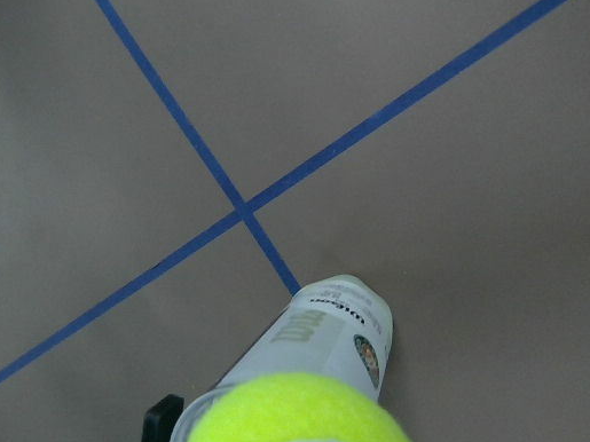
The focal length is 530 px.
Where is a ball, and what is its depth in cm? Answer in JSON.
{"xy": [292, 426], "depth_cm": 12.5}
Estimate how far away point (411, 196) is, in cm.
37.5
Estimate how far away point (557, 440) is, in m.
0.363
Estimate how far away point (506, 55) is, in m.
0.346
